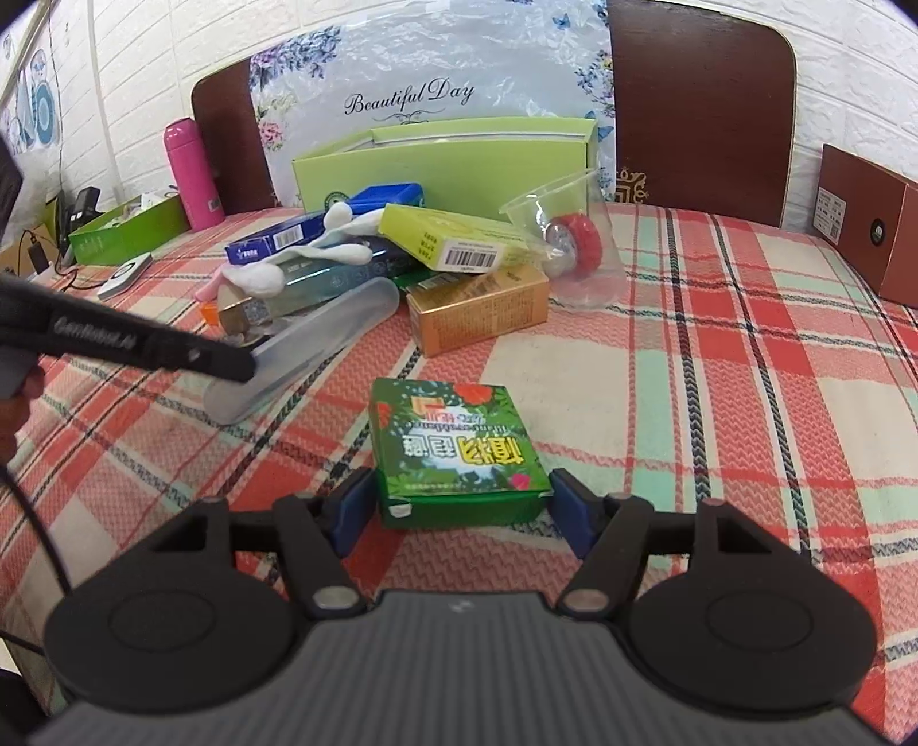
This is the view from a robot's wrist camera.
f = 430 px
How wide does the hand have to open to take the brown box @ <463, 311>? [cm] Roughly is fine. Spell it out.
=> Four centimetres.
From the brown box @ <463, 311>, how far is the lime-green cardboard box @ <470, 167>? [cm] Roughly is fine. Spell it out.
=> Fifteen centimetres.
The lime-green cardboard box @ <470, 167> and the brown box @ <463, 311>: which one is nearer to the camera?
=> The brown box.
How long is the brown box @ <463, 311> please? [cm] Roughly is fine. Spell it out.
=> Eight centimetres.
